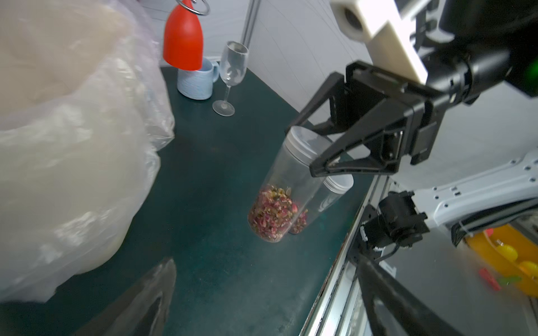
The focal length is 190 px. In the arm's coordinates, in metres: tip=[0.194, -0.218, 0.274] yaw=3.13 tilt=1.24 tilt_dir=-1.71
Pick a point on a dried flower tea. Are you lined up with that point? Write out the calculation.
Dried flower tea: at (273, 210)
Going straight down, the gripper lands at: (204, 321)
Gap right in the picture ≈ 0.035 m
Gap up in the picture ≈ 0.075 m
Picture right, in the arm's axes = (cos(yaw), sin(yaw)) = (cos(3.13), sin(3.13)) = (-1.000, 0.012)
Picture up, in the arm's axes = (-sin(yaw), cos(yaw)) = (-0.012, -1.000)
Move = gap right * picture right + gap up * picture up = 0.035 * (-1.000, 0.012) + 0.075 * (-0.012, -1.000) = (-0.036, -0.075) m
New position = tip + move = (0.194, -0.218) + (-0.036, -0.075) = (0.158, -0.293) m
Distance to move = sqrt((-0.036)^2 + (-0.075)^2) = 0.083 m
Lined up (within 0.02 m)? 0.083 >= 0.02, so no
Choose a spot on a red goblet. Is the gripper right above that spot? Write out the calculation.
Red goblet: at (182, 37)
Going straight down, the gripper lands at: (204, 321)
Gap right in the picture ≈ -0.147 m
Gap up in the picture ≈ 0.392 m
Picture right, in the arm's axes = (cos(yaw), sin(yaw)) = (cos(3.13), sin(3.13)) = (-1.000, 0.012)
Picture up, in the arm's axes = (-sin(yaw), cos(yaw)) = (-0.012, -1.000)
Move = gap right * picture right + gap up * picture up = -0.147 * (-1.000, 0.012) + 0.392 * (-0.012, -1.000) = (0.142, -0.394) m
New position = tip + move = (0.194, -0.218) + (0.142, -0.394) = (0.336, -0.612) m
Distance to move = sqrt(0.142^2 + (-0.394)^2) = 0.419 m
Lined up (within 0.02 m)? 0.419 >= 0.02, so no
